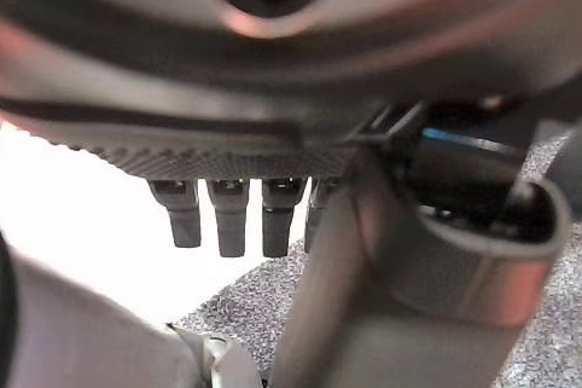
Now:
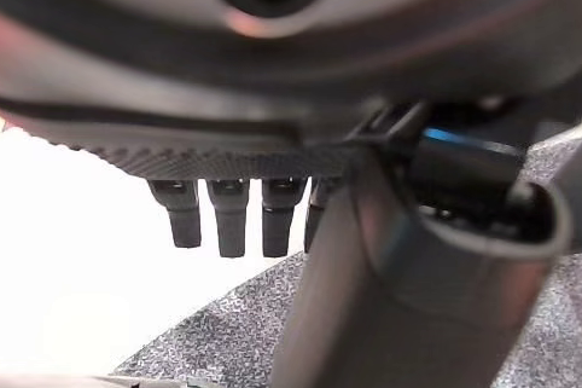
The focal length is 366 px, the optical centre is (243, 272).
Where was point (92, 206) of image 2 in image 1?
[105, 198]
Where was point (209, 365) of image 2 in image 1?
hidden
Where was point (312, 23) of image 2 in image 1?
on the gripper
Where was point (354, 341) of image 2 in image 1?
on the gripper
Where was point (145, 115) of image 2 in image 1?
on the gripper
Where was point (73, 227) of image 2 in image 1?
[88, 220]
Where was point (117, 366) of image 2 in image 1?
hidden
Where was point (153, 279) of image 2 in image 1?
[168, 266]
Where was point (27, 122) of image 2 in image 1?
on the gripper
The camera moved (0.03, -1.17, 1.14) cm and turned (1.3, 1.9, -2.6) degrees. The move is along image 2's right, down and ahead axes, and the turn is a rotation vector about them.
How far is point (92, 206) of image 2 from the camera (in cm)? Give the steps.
Same point in image 1: (105, 198)
Lens distortion: small
Without the rotation = (105, 198) rotated by (-1.3, -1.9, 2.6) degrees = (95, 199)
Parallax in y = 199 − 206 = -7 px, too small to triangulate
Estimated depth ≈ 52.3 cm
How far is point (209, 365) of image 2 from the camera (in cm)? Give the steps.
Same point in image 1: hidden, so can't triangulate
Estimated depth ≈ 44.7 cm
